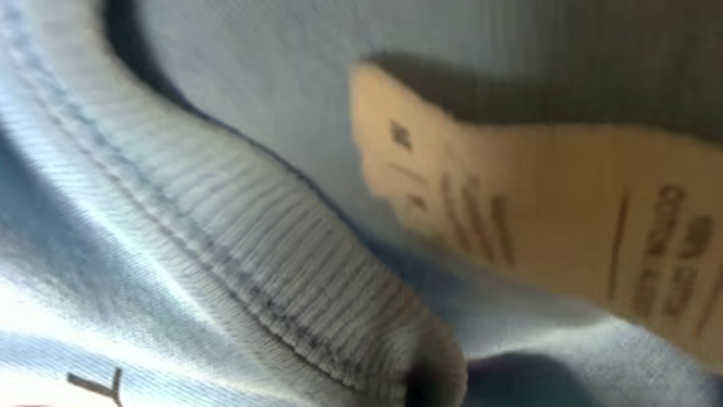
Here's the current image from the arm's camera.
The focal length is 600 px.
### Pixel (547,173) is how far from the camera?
10.2 cm

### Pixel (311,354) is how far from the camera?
11.5 cm

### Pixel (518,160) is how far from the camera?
10.3 cm

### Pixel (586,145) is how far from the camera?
9.9 cm

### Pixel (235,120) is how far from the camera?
11.8 cm

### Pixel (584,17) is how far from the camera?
9.4 cm

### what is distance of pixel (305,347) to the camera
11.5 cm

